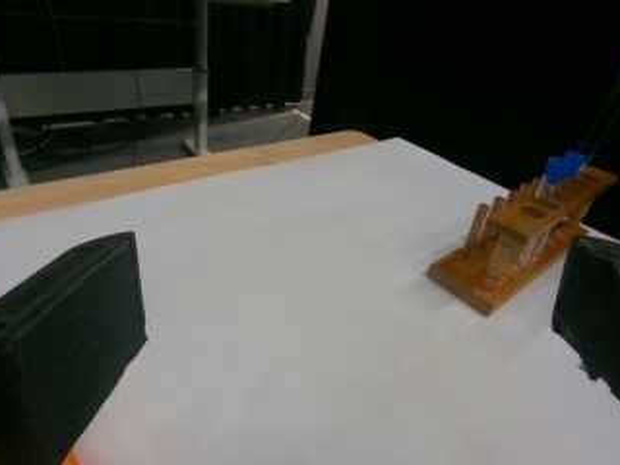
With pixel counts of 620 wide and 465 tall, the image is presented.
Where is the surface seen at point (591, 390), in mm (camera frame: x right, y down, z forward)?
(212, 119, 314)

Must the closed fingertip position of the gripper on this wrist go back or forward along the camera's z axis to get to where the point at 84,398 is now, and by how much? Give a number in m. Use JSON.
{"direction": "back", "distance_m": 0.044}

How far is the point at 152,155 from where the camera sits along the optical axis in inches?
75.90

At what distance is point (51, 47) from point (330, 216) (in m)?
1.729

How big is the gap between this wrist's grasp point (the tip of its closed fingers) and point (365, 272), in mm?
288

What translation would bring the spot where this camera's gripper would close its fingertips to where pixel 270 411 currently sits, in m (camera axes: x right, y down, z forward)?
(-0.034, 0.104, 0.148)

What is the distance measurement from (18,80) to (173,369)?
1.617 meters

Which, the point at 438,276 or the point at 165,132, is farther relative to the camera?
the point at 165,132

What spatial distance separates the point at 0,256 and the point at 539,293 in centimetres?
48.3

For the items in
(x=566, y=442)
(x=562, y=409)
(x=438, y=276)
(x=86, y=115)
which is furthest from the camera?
(x=86, y=115)

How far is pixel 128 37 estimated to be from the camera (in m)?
1.841

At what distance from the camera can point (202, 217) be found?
433mm

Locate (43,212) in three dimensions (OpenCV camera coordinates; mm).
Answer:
(-255, -20, 400)

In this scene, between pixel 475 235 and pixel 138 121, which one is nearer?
pixel 475 235

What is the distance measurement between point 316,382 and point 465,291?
0.560 ft

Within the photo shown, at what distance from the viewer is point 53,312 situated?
6.2 cm

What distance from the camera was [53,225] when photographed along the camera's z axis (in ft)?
1.263

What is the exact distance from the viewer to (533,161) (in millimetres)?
1017

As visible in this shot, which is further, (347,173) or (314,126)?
(314,126)

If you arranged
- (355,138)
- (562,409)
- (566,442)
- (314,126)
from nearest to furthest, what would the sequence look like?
(566,442) < (562,409) < (355,138) < (314,126)

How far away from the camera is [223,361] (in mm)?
289

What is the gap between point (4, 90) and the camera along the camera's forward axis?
4.716ft

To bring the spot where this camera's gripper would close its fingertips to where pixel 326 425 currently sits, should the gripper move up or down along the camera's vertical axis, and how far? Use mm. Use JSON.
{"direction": "down", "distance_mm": 112}

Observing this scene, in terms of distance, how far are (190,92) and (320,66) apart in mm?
624

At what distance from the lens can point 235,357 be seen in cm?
29.3

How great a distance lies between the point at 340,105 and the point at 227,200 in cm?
120.7

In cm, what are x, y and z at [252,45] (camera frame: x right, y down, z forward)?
(-32.8, -107.3, 240.9)
